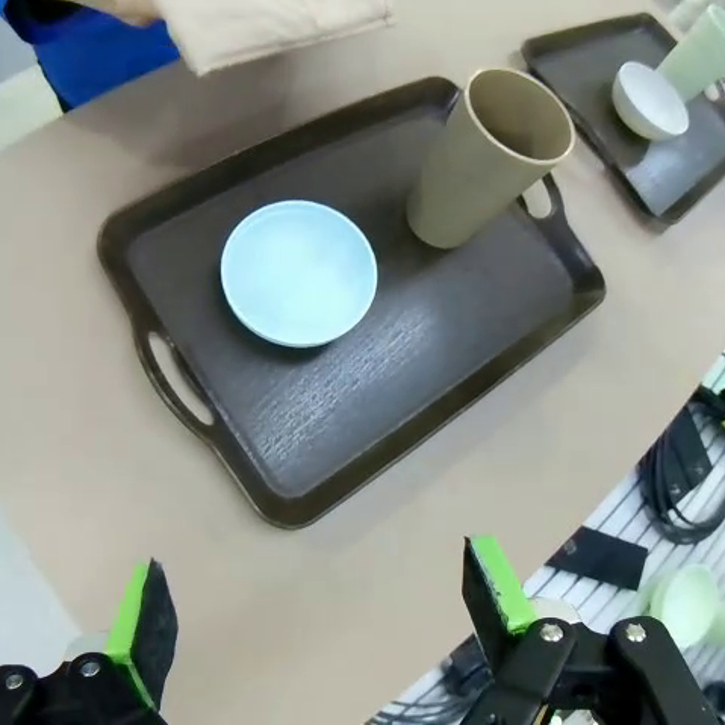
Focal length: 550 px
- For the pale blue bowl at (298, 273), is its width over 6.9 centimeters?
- yes
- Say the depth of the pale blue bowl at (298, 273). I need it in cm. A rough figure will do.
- It's about 42 centimeters away.
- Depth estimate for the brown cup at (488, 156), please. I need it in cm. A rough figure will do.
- Close to 34 centimeters.
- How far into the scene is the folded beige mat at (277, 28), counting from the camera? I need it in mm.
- It's about 327 millimeters away.
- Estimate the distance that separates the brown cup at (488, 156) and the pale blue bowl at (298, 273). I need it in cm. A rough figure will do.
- About 17 centimeters apart.
